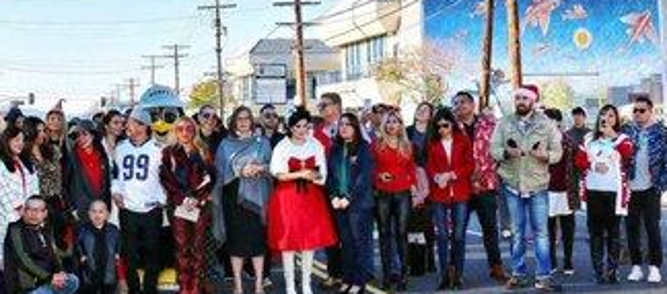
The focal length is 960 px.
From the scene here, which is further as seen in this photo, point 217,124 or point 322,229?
point 217,124

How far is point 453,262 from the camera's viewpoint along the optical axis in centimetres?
979

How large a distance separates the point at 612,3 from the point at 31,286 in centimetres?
6226

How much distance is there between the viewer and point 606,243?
34.6 ft

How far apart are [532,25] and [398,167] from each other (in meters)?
55.8

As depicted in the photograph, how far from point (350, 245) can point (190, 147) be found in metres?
1.85

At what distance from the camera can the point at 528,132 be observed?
9.58 metres

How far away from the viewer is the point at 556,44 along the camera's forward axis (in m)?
64.1

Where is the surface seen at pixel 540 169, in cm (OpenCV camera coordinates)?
(197, 22, 950)

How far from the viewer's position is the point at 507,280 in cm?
1001

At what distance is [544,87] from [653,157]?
2001 inches

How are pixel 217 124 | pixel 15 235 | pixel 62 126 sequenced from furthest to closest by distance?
pixel 217 124 > pixel 62 126 > pixel 15 235

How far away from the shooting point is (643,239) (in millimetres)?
11751

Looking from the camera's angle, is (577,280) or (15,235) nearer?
(15,235)

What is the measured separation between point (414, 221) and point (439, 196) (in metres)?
0.78

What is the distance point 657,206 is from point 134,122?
542cm

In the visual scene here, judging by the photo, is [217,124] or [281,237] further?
[217,124]

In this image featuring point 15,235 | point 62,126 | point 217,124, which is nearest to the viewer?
point 15,235

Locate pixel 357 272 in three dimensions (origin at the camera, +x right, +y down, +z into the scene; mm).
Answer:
(225, 1224, 9470)

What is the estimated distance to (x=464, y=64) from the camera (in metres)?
58.8

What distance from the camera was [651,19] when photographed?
66.8 meters

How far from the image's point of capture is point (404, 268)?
9.76 m

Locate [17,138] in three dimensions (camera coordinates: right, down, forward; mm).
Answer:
(-2881, -75, 8575)
